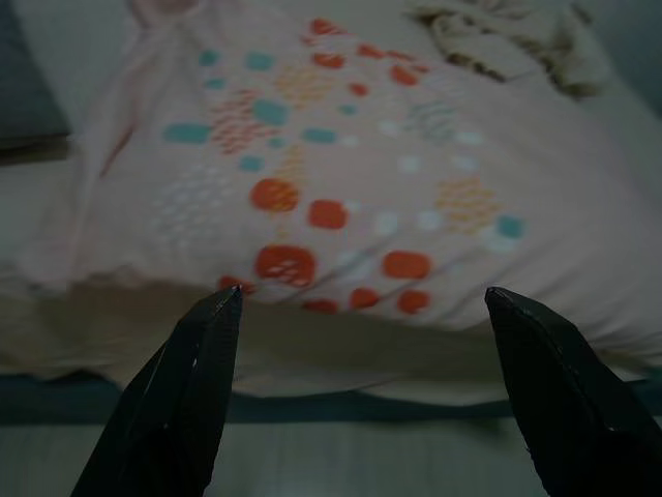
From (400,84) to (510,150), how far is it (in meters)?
0.132

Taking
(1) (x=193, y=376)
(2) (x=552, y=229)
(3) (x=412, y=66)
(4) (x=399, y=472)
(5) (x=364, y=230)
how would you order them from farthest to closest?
(4) (x=399, y=472) > (3) (x=412, y=66) > (2) (x=552, y=229) > (5) (x=364, y=230) > (1) (x=193, y=376)

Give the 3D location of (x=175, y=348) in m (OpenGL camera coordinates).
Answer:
(-0.029, -0.021, -0.080)

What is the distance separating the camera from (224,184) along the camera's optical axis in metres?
0.342

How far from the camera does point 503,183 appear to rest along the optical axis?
0.398 m

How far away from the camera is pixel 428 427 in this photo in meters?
0.817

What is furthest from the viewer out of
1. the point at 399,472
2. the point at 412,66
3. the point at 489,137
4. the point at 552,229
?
the point at 399,472

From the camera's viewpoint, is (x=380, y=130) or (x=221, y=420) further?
(x=380, y=130)

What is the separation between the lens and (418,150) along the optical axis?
1.290 feet

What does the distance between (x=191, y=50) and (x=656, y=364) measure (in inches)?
22.27

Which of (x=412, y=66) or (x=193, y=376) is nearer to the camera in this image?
(x=193, y=376)

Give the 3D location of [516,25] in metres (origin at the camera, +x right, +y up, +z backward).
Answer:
(0.394, 0.446, -0.871)

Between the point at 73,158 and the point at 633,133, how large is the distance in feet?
3.000

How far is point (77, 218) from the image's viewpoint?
34.4 centimetres

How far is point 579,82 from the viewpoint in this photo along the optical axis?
75.3 cm

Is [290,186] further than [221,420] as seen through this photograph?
Yes

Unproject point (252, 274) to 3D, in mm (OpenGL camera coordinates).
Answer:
(-60, -28, -340)

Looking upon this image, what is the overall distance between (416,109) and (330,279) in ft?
0.662

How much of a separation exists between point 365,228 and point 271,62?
20.3 centimetres

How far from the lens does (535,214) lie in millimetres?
388

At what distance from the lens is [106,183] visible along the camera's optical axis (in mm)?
352

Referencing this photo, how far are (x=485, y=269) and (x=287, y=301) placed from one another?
171 millimetres

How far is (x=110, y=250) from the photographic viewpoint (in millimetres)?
334
